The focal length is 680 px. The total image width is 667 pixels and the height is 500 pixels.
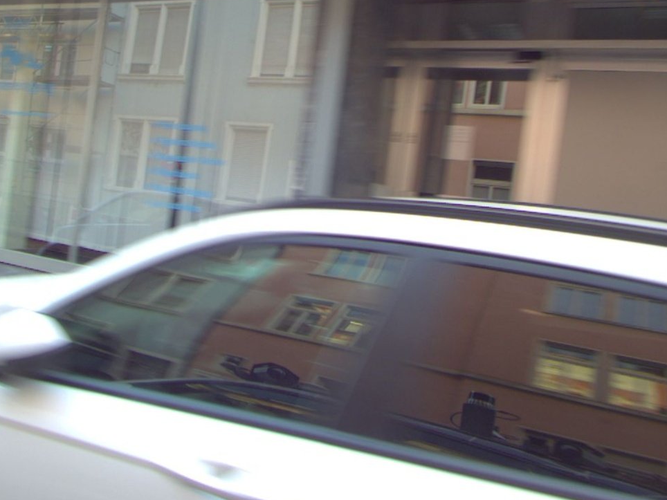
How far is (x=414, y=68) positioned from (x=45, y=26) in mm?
3761

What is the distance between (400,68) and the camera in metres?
6.49

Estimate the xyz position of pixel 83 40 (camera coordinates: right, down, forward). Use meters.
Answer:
(-2.59, -2.09, 6.69)

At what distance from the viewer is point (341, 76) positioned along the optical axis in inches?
186

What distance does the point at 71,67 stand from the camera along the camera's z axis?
670 centimetres

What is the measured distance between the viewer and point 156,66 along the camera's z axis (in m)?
6.35

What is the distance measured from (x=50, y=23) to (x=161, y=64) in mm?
1468

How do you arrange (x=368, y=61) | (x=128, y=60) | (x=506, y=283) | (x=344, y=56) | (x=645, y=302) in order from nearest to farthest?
(x=645, y=302) → (x=506, y=283) → (x=344, y=56) → (x=368, y=61) → (x=128, y=60)

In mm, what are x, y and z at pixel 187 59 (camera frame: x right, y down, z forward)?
(-1385, -1739, 6250)

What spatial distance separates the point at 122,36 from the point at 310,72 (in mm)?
2481

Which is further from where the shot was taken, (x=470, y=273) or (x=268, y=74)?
(x=268, y=74)

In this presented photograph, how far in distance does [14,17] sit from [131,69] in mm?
1768

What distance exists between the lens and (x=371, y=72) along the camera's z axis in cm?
529

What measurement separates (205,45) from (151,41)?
64cm

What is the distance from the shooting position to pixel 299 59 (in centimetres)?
585

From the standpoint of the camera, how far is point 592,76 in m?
5.99

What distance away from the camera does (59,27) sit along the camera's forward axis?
22.4ft

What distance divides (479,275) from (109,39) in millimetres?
6080

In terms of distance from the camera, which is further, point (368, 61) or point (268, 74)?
point (268, 74)

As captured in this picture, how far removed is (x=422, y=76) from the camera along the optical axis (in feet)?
21.2

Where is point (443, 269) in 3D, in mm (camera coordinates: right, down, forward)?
(209, 35, 1393)

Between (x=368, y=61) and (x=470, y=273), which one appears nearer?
(x=470, y=273)

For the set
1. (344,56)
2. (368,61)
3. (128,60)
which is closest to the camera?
(344,56)
